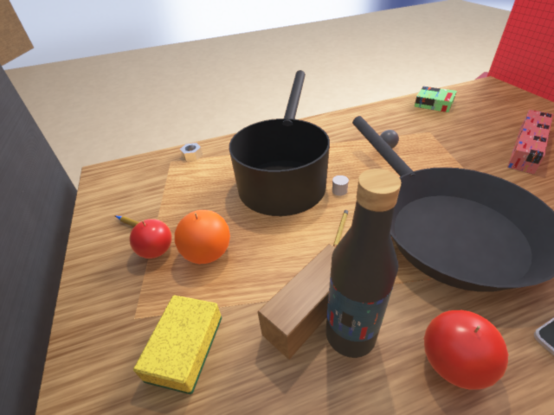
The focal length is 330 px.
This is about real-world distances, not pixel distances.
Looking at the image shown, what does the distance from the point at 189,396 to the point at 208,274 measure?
6.30 inches

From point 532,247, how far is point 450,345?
257 millimetres

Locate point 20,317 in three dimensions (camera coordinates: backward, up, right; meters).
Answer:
(-0.428, -0.145, -0.337)

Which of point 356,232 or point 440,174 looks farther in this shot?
point 440,174

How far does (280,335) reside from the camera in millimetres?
349

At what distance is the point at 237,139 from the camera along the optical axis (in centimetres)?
58.3

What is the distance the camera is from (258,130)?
613 mm

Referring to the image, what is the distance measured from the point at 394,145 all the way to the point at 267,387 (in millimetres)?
511

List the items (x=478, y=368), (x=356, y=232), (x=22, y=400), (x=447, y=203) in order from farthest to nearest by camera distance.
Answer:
1. (x=447, y=203)
2. (x=22, y=400)
3. (x=478, y=368)
4. (x=356, y=232)

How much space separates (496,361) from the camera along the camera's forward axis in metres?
0.302

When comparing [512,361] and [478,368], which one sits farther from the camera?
[512,361]

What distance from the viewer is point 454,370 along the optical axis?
0.311 m

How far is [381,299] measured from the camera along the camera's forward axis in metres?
0.295

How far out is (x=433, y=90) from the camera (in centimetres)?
81.8

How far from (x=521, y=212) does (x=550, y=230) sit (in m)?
0.052

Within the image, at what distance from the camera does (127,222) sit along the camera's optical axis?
55.2cm

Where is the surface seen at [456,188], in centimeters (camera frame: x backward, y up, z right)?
(-55.2, 3.2, 30.4)

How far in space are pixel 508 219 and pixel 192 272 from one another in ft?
1.615

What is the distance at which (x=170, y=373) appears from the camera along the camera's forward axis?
1.103 feet

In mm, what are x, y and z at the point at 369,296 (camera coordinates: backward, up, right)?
(-288, -79, 81)

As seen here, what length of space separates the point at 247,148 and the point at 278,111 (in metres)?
2.165

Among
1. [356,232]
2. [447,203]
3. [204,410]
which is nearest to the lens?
[356,232]

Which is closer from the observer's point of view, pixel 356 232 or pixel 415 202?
pixel 356 232
